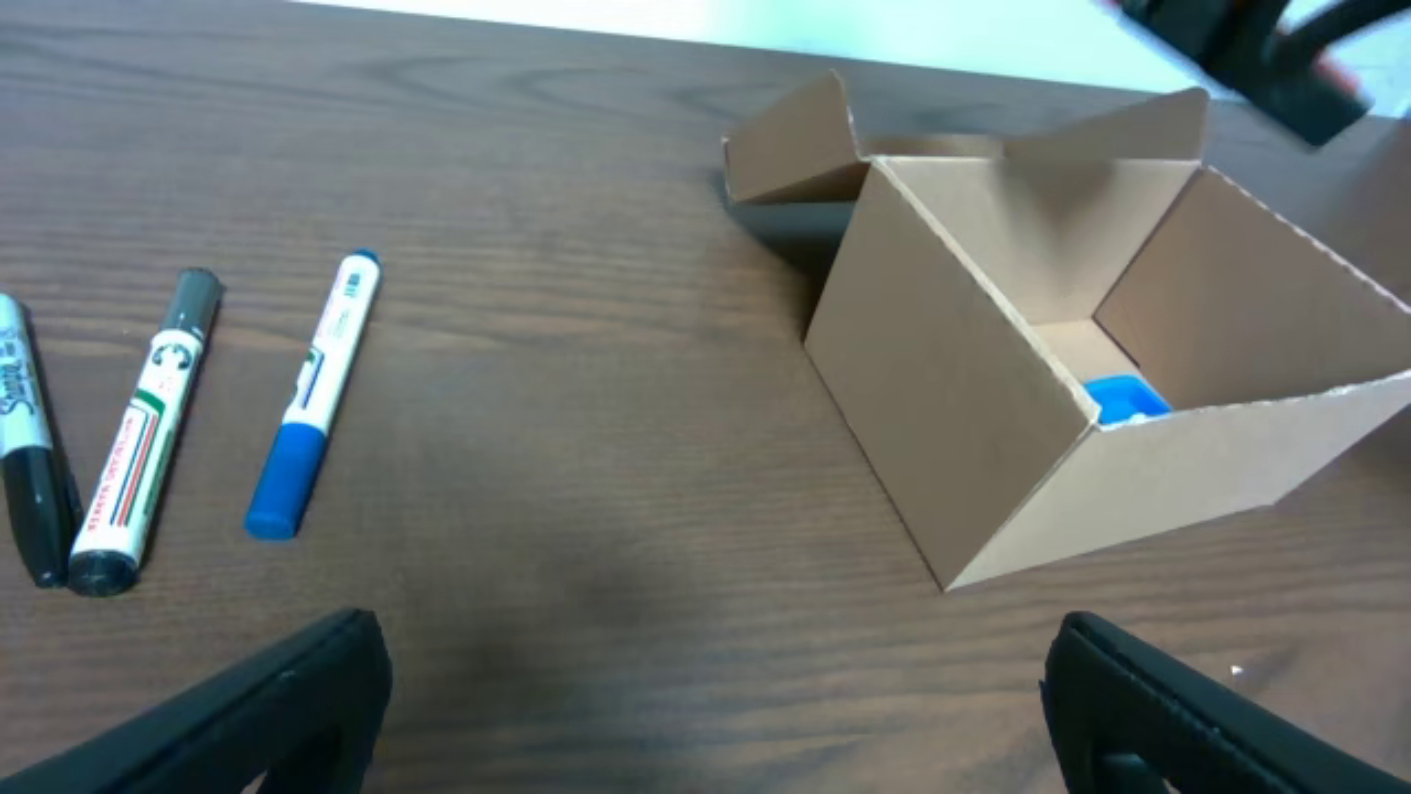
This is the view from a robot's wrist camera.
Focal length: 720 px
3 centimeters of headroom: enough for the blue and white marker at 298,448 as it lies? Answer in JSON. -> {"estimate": true}
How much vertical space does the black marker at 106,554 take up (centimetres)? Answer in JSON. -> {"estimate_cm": 1.6}
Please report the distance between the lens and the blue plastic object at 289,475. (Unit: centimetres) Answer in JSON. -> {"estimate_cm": 23.3}
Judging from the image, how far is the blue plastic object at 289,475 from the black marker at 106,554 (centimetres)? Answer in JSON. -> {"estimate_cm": 5.0}
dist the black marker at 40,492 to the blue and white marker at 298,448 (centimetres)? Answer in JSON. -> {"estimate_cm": 6.9}
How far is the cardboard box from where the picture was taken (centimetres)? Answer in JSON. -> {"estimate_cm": 39.6}
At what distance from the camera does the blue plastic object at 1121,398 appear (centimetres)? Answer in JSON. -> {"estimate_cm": 33.1}
